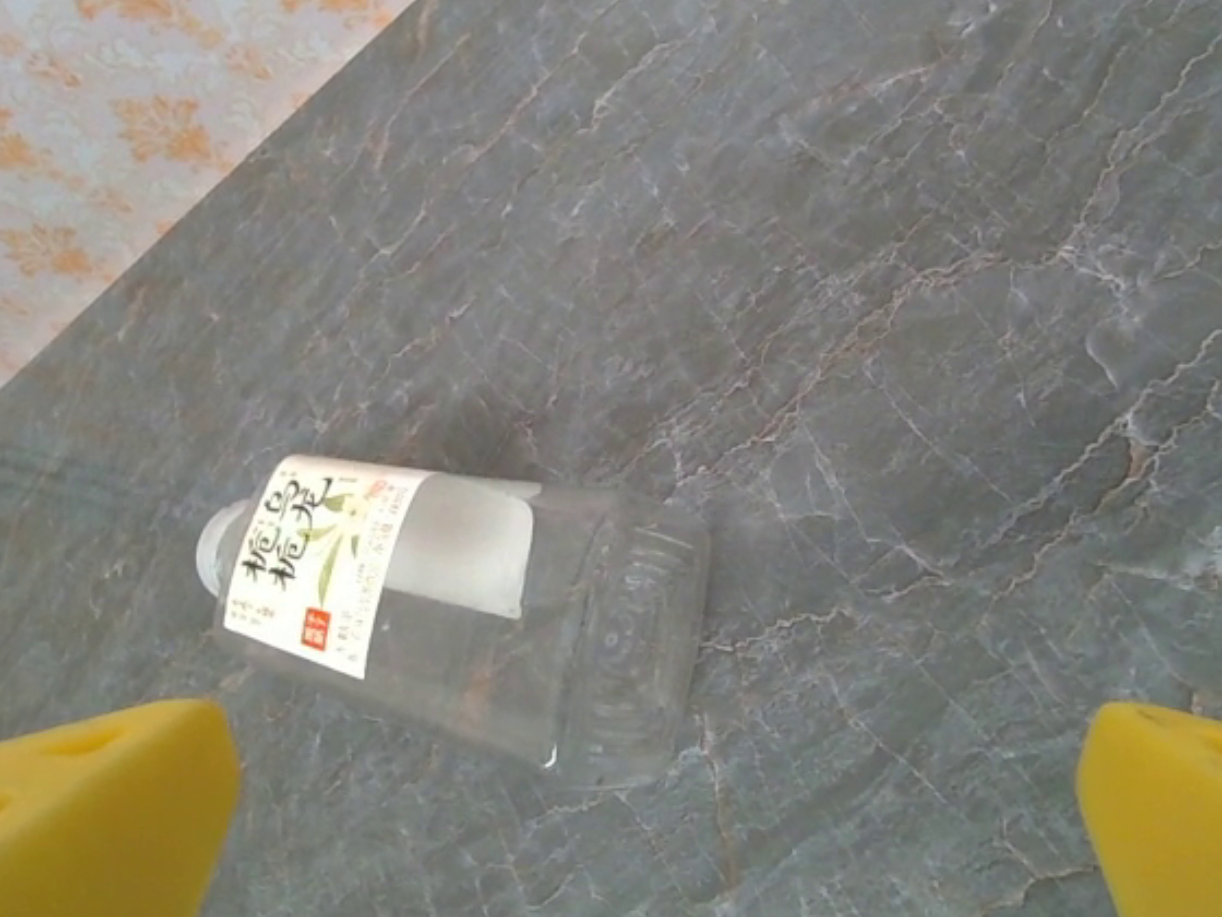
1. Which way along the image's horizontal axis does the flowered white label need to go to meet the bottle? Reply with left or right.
Right
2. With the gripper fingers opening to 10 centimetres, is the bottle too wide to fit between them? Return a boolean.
False
